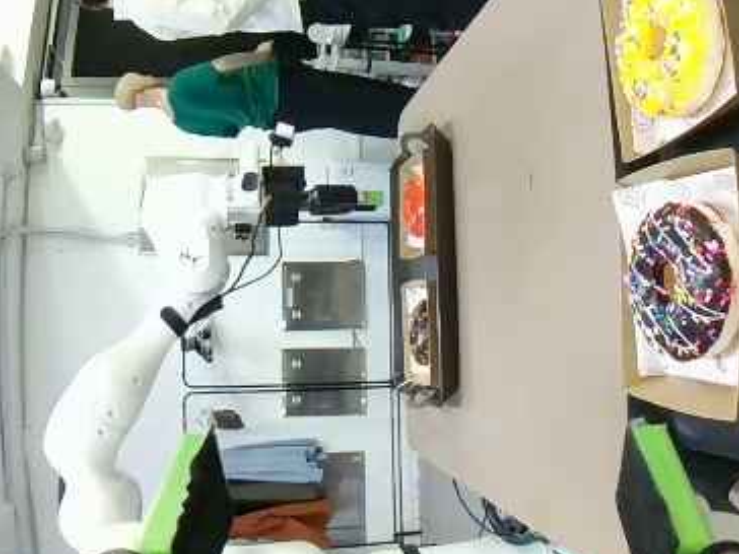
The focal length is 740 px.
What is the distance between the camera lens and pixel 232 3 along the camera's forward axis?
2.24m

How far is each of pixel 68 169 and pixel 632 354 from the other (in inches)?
174.49

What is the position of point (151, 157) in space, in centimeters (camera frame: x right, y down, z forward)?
(-135.5, -72.8, 438.9)

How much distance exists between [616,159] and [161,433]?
4.12 meters

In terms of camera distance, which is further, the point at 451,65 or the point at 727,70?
the point at 451,65

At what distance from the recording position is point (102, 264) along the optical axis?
4305 mm

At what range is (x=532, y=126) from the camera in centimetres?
69.2

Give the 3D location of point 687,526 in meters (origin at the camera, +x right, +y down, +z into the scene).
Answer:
(0.046, 0.037, 0.098)

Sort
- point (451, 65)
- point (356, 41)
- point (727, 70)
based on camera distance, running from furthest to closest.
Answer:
point (356, 41)
point (451, 65)
point (727, 70)

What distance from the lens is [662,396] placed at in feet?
1.37

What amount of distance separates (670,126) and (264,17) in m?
2.12

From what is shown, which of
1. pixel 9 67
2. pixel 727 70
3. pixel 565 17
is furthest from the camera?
pixel 9 67

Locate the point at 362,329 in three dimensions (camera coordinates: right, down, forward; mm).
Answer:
(-45, 322, 4480)

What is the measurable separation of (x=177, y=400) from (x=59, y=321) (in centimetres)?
87.4

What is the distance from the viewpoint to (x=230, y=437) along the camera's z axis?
4275 millimetres

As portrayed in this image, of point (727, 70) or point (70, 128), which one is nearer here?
point (727, 70)

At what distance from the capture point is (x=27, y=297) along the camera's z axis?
13.812 ft

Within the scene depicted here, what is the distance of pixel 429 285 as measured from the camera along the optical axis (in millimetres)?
997

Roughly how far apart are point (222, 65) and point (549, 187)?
2.38 metres

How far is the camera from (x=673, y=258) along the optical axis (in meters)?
0.40

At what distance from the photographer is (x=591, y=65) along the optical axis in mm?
570

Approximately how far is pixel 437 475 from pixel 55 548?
7.871 ft

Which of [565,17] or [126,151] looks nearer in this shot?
[565,17]
